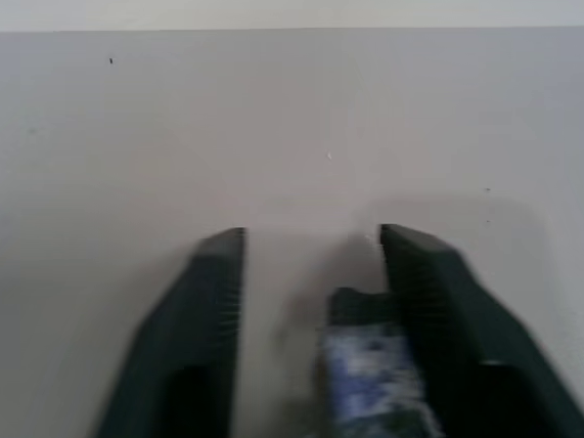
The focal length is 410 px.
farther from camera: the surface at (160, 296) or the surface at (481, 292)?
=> the surface at (160, 296)
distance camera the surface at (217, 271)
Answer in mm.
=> around 76 millimetres
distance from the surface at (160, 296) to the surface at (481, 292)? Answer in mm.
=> around 67 millimetres
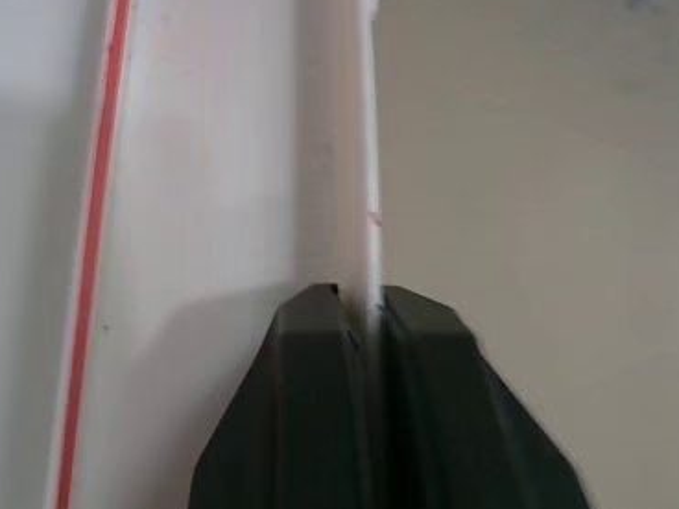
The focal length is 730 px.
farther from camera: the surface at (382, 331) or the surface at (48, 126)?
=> the surface at (48, 126)
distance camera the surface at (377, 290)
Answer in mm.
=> around 97 millimetres
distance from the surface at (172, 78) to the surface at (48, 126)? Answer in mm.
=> around 22 millimetres
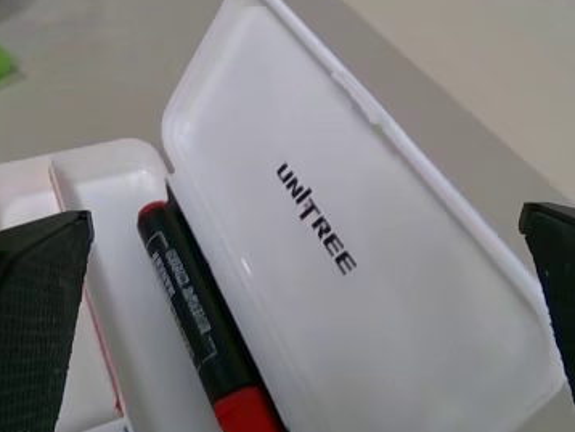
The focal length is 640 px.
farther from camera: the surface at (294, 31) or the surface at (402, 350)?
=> the surface at (294, 31)
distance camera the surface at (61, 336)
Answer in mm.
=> around 86 millimetres
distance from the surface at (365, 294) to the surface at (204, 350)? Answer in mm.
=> around 64 millimetres
